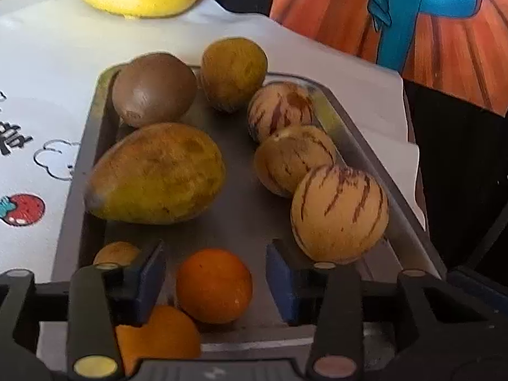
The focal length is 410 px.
In a list sorted by decreasing x-coordinate, would an object exactly at the image centre come before or after the yellow-green fruit at (163, 174)? before
Reading the image line by line, starting at the top like a page of text, which of the yellow-green fruit at (163, 174) or the small orange fruit at (212, 283) comes earlier? the yellow-green fruit
